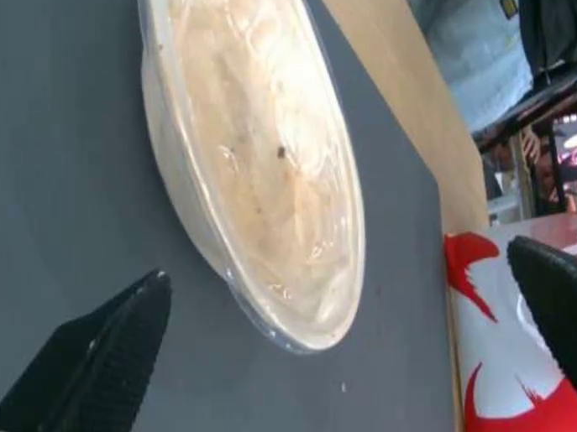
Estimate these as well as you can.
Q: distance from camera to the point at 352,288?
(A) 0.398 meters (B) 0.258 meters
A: B
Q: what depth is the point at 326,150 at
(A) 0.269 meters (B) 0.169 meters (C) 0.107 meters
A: A
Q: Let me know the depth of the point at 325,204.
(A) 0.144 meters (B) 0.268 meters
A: B
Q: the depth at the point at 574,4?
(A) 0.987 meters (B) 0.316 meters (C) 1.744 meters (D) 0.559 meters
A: A
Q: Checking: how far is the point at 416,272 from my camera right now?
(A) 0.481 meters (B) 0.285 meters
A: A
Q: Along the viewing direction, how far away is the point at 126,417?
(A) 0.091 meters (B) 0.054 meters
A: A
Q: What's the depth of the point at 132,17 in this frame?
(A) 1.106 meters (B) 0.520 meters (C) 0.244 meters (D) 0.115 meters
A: C
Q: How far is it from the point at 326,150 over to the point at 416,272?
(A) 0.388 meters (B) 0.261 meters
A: B
